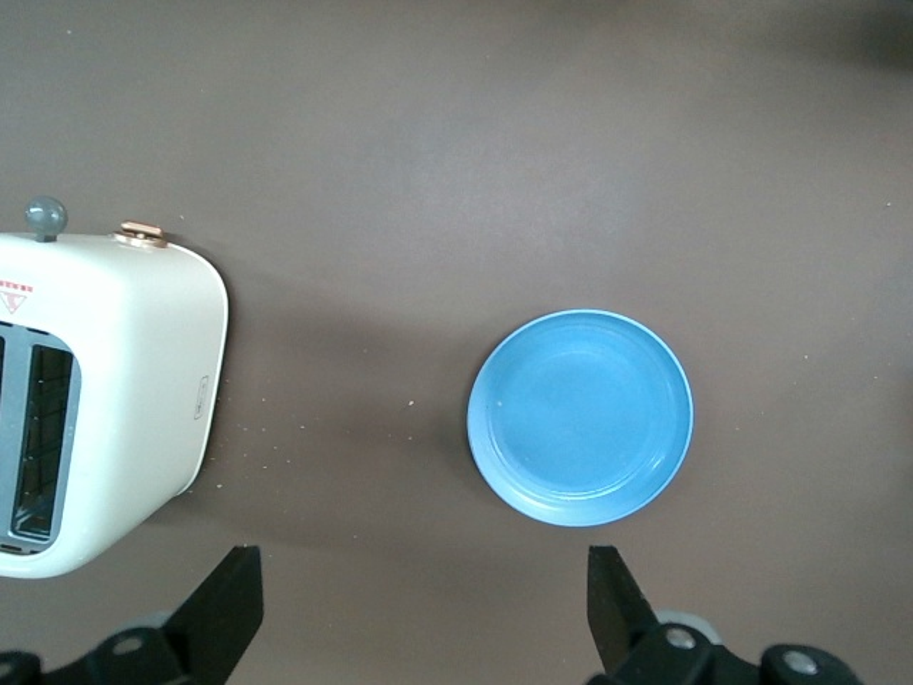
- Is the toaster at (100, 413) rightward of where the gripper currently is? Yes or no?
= no
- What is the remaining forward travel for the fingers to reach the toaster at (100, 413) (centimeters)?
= 17.9
